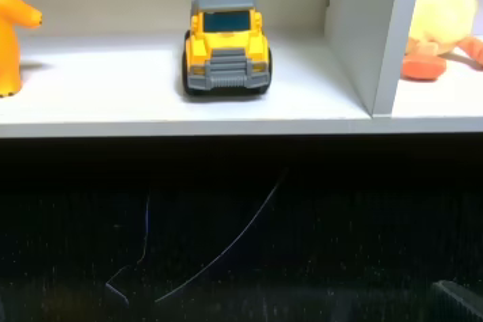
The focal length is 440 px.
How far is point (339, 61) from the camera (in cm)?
35.9
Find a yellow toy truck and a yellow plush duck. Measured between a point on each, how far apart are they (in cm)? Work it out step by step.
Yellow toy truck: pixel (228, 55), depth ~ 28.9 cm
Yellow plush duck: pixel (445, 7), depth ~ 32.5 cm
Gap across the image ~ 17.2 cm
Depth gap = 32.5 - 28.9 = 3.6 cm
Distance = sqrt(gap across the image**2 + depth gap**2) = sqrt(17.2**2 + 3.6**2) = 17.6 cm
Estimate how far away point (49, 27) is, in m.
0.474
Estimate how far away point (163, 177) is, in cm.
40.2
